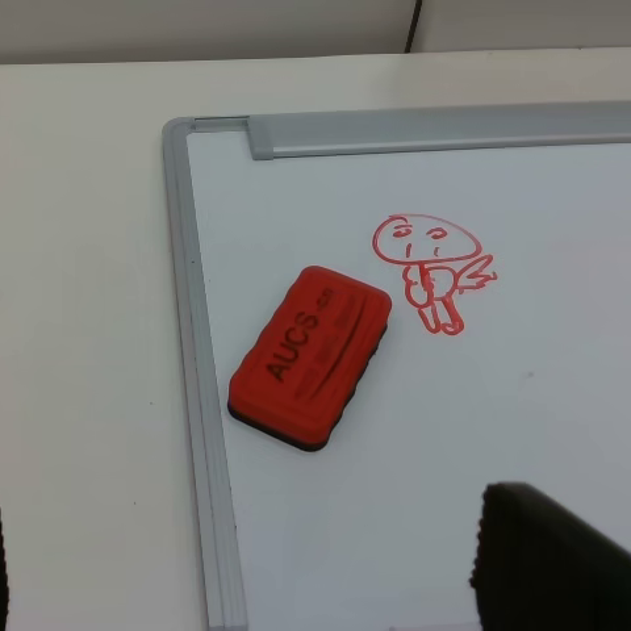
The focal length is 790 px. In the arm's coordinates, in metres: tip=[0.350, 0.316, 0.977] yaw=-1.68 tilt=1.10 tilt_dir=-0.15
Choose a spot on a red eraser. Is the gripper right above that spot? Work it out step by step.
Red eraser: at (312, 356)
Where the gripper would land: below the image
Offset right in the image ≈ 0.070 m
Offset up in the image ≈ 0.204 m
Image right, in the arm's axes = (cos(yaw), sin(yaw)) = (cos(-1.68), sin(-1.68)) = (-0.109, -0.994)
Image up, in the arm's axes = (-sin(yaw), cos(yaw)) = (0.994, -0.109)
Move = offset right × image right + offset up × image up = 0.070 × (-0.109, -0.994) + 0.204 × (0.994, -0.109) = (0.195, -0.092) m
New position = tip + move = (0.350, 0.316) + (0.195, -0.092) = (0.545, 0.224) m
Distance to move = √(0.195² + (-0.092)²) = 0.216 m
Lined up (within 0.02 m)? 0.216 ≥ 0.02, so no
